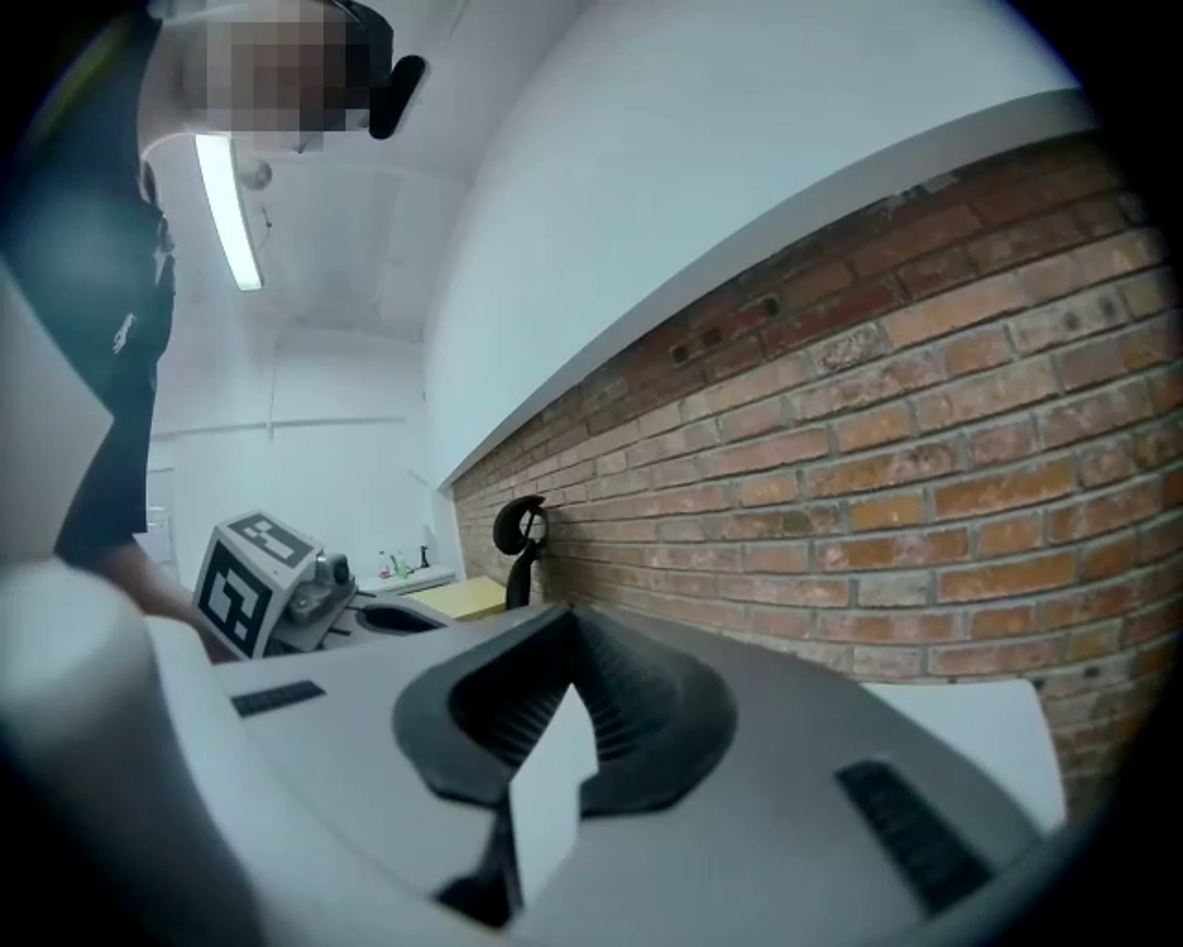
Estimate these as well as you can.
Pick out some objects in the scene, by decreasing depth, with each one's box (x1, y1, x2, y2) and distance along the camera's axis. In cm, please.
1. yellow board: [405, 577, 505, 621]; 117.3 cm
2. black office chair: [494, 496, 547, 610]; 78.8 cm

